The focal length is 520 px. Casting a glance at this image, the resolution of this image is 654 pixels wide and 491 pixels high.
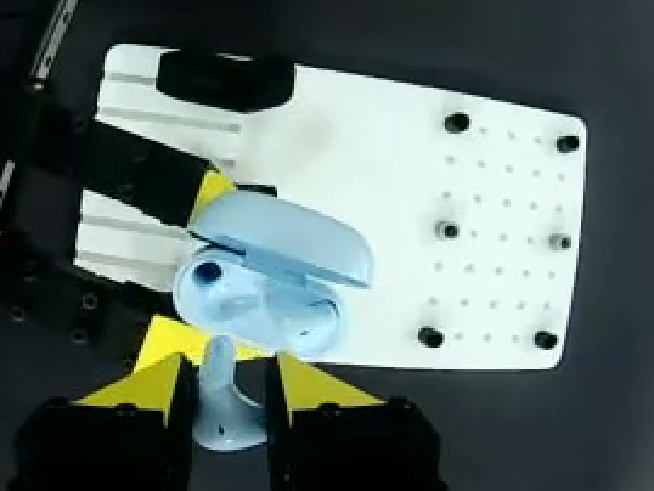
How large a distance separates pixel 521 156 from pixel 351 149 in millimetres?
107

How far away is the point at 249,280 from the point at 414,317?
0.546ft

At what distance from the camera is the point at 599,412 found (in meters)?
0.325

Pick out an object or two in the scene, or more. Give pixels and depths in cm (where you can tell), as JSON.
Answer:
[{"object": "open case", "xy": [268, 278], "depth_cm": 13.9}, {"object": "pale-blue earbud", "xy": [222, 399]}]

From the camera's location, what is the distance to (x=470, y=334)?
0.961ft

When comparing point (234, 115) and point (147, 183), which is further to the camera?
point (234, 115)

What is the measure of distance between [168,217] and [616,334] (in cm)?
31.9

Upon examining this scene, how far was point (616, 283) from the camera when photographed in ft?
1.047

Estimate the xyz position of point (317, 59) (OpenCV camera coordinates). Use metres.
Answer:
(-0.004, -0.104, 0.275)

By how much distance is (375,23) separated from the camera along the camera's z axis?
0.918 feet

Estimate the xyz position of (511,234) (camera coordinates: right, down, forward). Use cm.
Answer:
(11.0, -0.4, 29.4)

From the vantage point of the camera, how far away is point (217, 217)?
0.121 m

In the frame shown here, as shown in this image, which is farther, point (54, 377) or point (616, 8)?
point (616, 8)

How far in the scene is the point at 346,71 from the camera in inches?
10.96

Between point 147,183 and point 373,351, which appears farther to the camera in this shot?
point 373,351

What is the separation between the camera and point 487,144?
11.34 inches

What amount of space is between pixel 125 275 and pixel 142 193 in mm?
133

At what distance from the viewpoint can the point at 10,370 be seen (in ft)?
0.826
